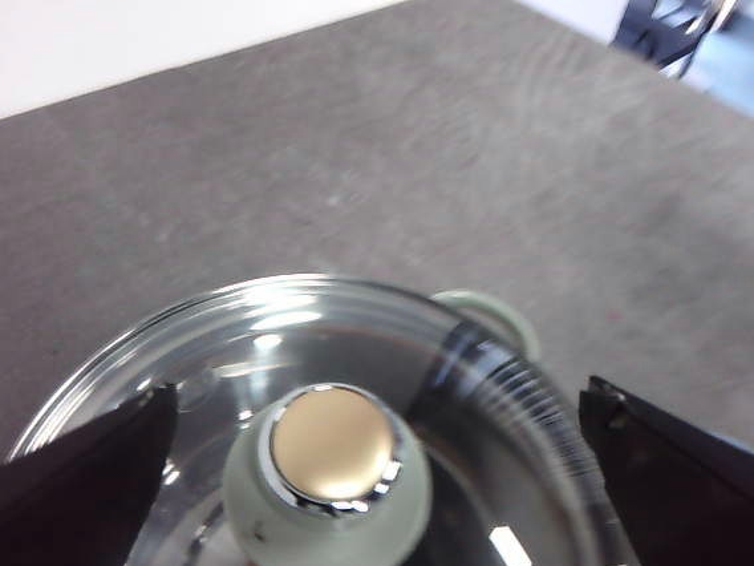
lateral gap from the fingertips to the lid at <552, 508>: right by 80 millimeters
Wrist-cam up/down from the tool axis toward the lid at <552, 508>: down
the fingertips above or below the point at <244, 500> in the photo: above
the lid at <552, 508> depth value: 282 millimeters
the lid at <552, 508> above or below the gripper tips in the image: below
